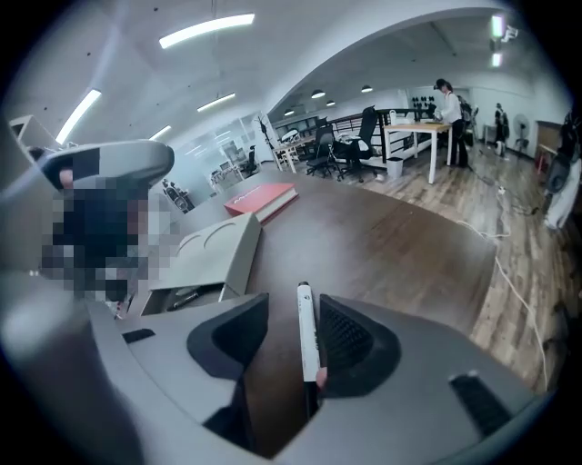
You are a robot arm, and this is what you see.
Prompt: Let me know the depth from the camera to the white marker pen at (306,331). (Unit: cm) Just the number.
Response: 11.0

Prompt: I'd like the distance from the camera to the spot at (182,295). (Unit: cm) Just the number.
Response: 20.3

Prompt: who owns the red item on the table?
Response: can't tell from the photo

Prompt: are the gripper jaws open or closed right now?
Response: They're open, with a gap between the two jaws.

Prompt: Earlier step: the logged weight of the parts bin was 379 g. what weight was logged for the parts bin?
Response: 379 g

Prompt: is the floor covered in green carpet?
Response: no, it's wood-look flooring

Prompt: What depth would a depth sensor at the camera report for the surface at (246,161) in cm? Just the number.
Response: 473.4

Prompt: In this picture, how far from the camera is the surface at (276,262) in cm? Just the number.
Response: 22.1

